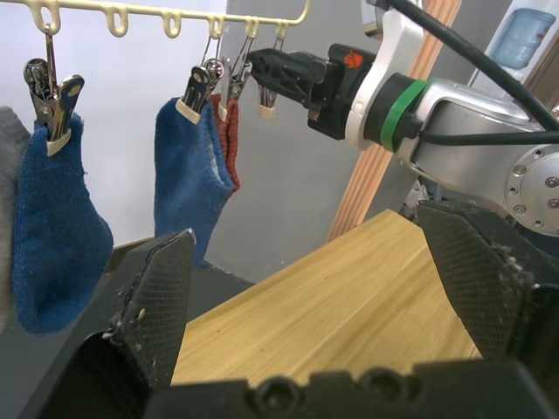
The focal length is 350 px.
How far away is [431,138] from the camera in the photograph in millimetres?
204

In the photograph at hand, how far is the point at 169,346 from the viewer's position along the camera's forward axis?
0.260 ft

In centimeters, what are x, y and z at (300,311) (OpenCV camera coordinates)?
(2.1, 11.2, 37.9)

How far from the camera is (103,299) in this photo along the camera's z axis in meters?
0.067

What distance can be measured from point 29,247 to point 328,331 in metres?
0.283

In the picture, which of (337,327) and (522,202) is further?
(337,327)

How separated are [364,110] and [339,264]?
27.5cm

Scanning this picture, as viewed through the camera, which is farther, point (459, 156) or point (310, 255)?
point (310, 255)

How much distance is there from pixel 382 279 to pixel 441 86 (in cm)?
30.6

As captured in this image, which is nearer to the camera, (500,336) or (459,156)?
(500,336)

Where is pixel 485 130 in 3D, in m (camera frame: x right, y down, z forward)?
(0.113, -0.044, 0.189)

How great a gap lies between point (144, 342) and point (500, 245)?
0.075 meters

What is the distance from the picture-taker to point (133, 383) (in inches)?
2.55

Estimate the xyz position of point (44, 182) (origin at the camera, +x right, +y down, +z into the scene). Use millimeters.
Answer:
(-145, -18, 208)

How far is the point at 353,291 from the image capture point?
424 millimetres

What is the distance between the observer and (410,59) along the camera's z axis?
0.723ft

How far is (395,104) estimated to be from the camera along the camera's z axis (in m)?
0.210

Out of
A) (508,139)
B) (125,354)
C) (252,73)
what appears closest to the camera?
(125,354)

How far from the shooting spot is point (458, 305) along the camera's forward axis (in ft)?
0.285

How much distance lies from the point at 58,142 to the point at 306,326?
28.2 centimetres

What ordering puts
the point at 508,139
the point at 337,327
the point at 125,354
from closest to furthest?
the point at 125,354, the point at 508,139, the point at 337,327

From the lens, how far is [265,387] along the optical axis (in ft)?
0.185

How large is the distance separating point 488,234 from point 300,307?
326 mm
